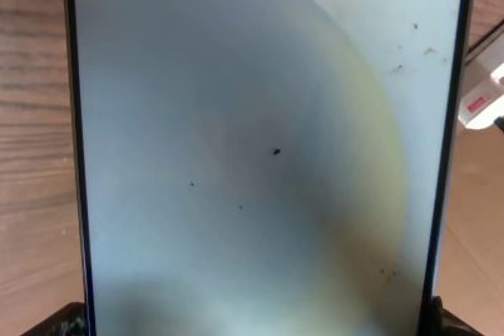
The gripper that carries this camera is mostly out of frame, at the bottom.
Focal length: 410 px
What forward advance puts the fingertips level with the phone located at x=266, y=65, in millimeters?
6

